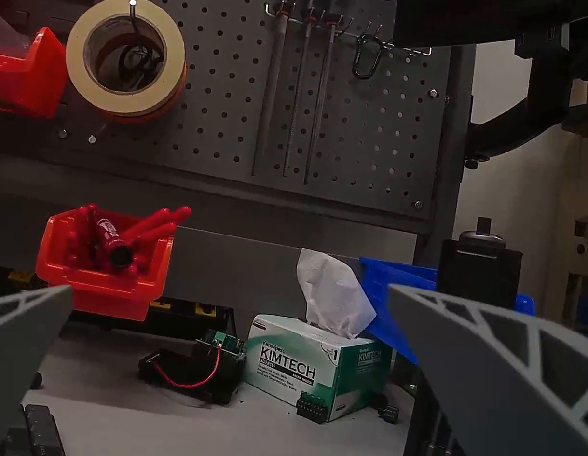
point (358,93) camera range (cm): 60.1
point (580,216) z distance from camera (cm): 77.2
point (467,68) observed depth (cm): 63.8
distance from point (343,96) to point (558,60) (cm): 24.5
3D distance between point (561,230) and point (580,216) (cm): 4.3
farther from viewpoint point (343,96) vs point (512,441): point (343,96)
